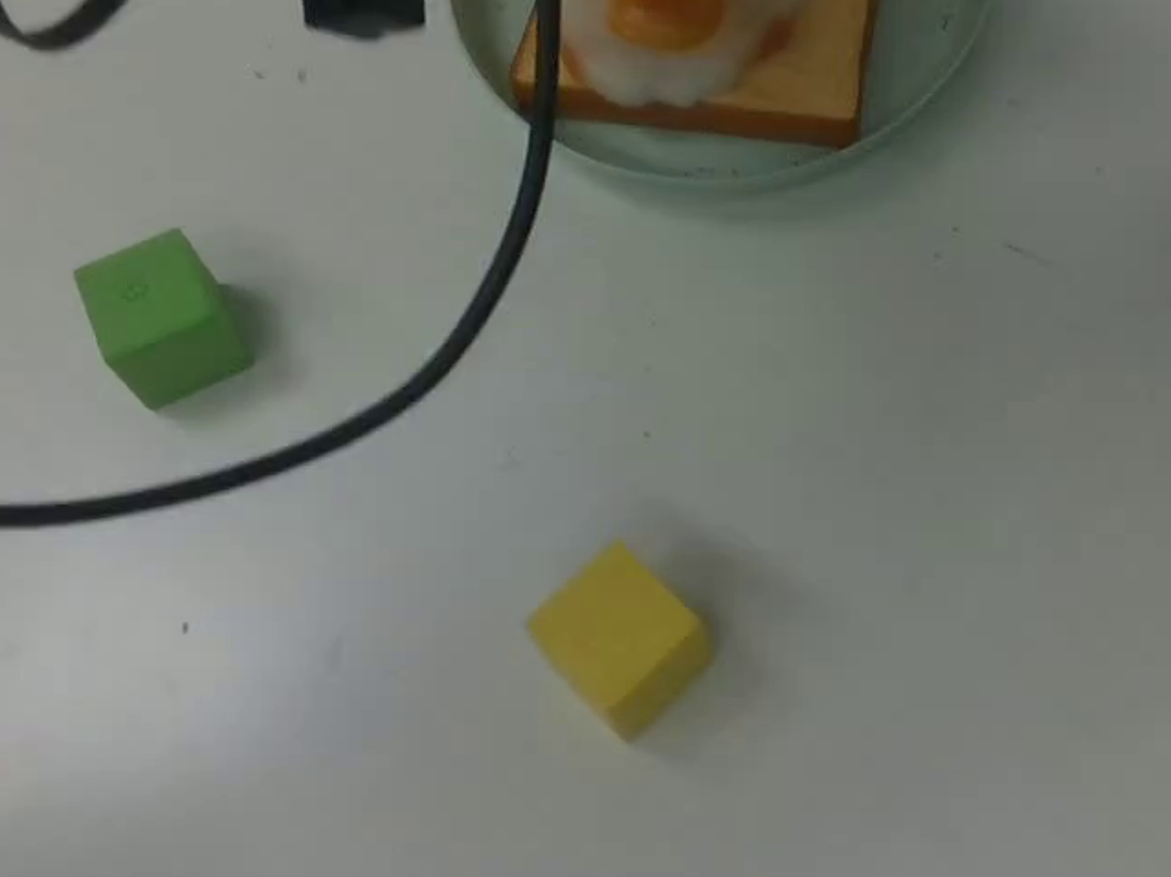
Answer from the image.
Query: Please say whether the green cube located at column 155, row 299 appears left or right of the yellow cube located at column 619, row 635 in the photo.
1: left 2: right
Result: 1
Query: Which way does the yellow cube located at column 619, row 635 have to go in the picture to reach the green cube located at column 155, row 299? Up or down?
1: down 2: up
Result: 2
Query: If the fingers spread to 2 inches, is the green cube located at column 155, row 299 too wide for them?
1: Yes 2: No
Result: 2
